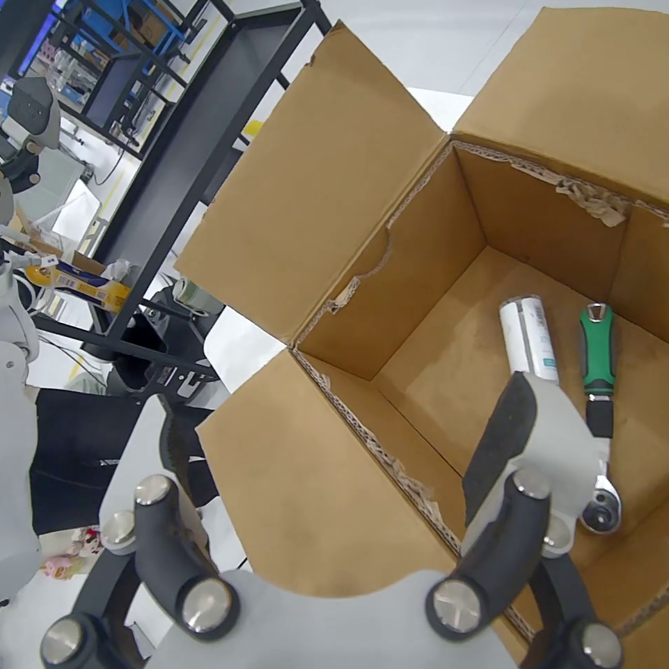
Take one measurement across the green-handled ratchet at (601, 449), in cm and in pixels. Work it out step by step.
Actual span ≈ 20.0 cm
Endpoints: (600, 303), (602, 534)
Span in pixels = √((602 - 600)² + (534 - 303)²) = 231 px
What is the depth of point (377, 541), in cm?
21.9
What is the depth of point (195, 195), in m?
0.63
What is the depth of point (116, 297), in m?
0.66
